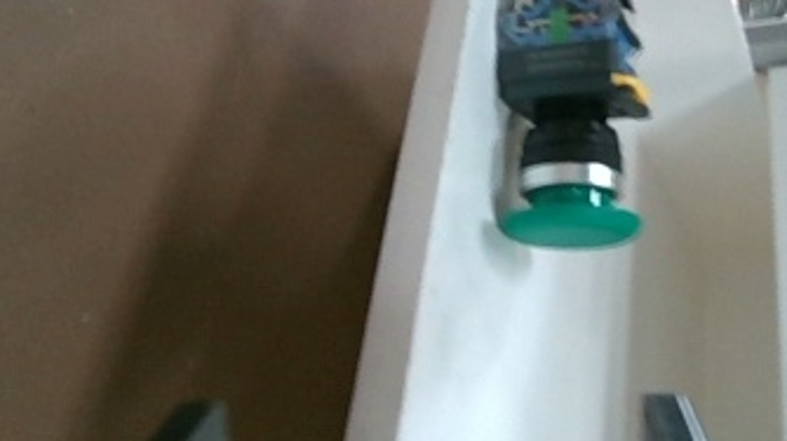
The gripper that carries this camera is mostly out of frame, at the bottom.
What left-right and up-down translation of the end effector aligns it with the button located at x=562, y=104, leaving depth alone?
To aim the arm at the button located at x=562, y=104, jog it 2.9 centimeters to the right and 5.0 centimeters up.
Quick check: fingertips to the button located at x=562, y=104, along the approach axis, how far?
The approach depth from the fingertips to the button located at x=562, y=104 is about 9.4 centimeters.
